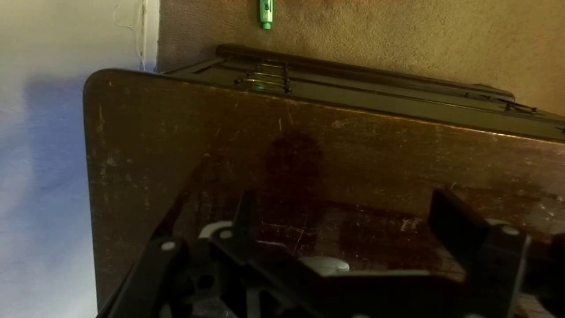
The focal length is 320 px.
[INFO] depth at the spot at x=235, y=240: 112 mm
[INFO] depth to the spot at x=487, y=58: 1061 mm
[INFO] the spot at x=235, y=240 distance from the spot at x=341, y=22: 1036 mm
